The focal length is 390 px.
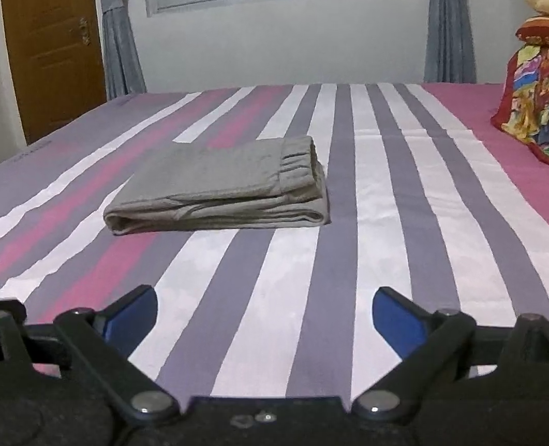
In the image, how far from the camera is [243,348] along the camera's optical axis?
0.321 m

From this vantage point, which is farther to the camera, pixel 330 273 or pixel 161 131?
pixel 161 131

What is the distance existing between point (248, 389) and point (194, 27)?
7.049 ft

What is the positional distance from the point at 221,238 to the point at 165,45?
6.442 ft

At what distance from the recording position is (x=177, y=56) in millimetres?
2053

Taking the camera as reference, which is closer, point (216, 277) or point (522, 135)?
point (216, 277)

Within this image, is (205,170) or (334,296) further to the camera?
(205,170)

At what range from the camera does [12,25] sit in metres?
1.948

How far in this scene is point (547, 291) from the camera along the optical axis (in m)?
0.326

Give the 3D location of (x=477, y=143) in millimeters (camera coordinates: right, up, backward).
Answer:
(421, 161, -703)

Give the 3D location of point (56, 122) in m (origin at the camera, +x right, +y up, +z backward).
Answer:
(-1.504, 0.681, -2.266)

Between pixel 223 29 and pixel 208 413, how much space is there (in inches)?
87.97

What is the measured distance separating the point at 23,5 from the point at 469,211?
283.7 cm

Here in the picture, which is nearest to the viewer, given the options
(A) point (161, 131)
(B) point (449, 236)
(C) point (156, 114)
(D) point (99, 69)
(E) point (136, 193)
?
(B) point (449, 236)

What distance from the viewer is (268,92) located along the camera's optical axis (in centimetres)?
125.7

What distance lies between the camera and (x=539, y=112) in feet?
2.201

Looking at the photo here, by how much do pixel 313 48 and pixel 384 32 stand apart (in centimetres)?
41.1

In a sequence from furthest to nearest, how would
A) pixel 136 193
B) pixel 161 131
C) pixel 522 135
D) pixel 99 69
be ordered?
pixel 99 69, pixel 161 131, pixel 522 135, pixel 136 193

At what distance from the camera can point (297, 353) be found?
31.4 centimetres

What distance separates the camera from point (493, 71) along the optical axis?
1829 millimetres

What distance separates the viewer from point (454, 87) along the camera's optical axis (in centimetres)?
120.1

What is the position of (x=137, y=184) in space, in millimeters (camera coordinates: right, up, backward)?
(-202, 56, -538)

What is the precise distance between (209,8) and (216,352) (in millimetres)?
2104
